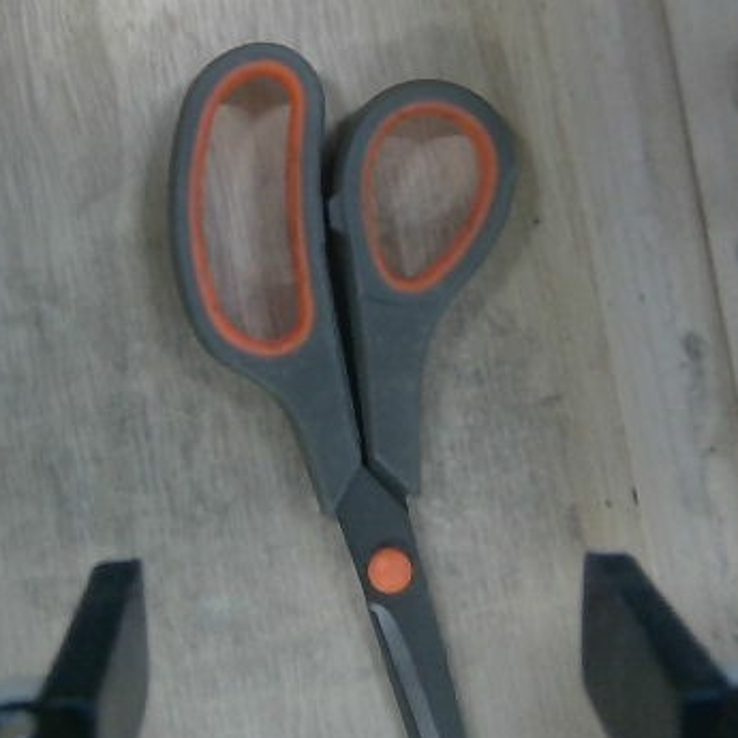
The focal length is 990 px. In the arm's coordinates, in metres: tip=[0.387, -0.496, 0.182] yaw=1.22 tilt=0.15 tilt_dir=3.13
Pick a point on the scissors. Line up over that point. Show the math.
Scissors: at (266, 313)
Going straight down, the gripper lands at: (357, 510)
Gap right in the picture ~ -0.020 m
Gap up in the picture ~ 0.044 m
Picture right, in the arm's axes = (cos(yaw), sin(yaw)) = (cos(1.22), sin(1.22)) = (0.344, 0.939)
Picture up, in the arm's axes = (-sin(yaw), cos(yaw)) = (-0.939, 0.344)
Move = gap right * picture right + gap up * picture up = -0.020 * (0.344, 0.939) + 0.044 * (-0.939, 0.344) = (-0.048, -0.004) m
Target = tip + move = (0.387, -0.496) + (-0.048, -0.004) = (0.339, -0.500) m
Length of the move = sqrt((-0.048)**2 + (-0.004)**2) = 0.048 m
Lined up already (within 0.02 m)? 0.048 >= 0.02, so no
